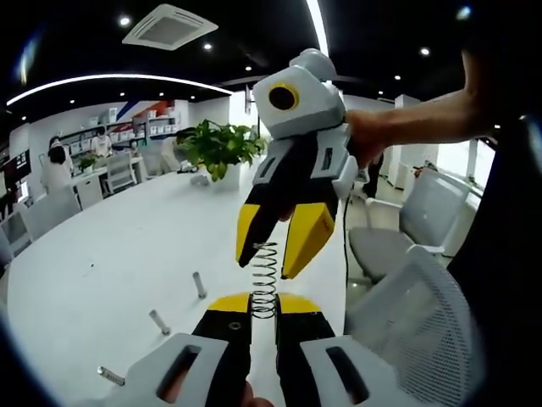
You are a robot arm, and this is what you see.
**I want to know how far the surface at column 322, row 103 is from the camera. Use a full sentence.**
Along the camera's viewing axis, the surface at column 322, row 103 is 12.1 cm out.

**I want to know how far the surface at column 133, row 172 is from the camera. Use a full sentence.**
Along the camera's viewing axis, the surface at column 133, row 172 is 236.1 cm out.

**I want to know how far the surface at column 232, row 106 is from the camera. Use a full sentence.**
Along the camera's viewing axis, the surface at column 232, row 106 is 554.8 cm out.

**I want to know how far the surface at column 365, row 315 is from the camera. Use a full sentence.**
Along the camera's viewing axis, the surface at column 365, row 315 is 21.9 cm out.

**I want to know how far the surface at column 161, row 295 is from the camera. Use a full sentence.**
Along the camera's viewing axis, the surface at column 161, row 295 is 27.5 cm out.

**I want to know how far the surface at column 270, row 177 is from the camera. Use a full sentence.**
Along the camera's viewing axis, the surface at column 270, row 177 is 14.7 cm out.

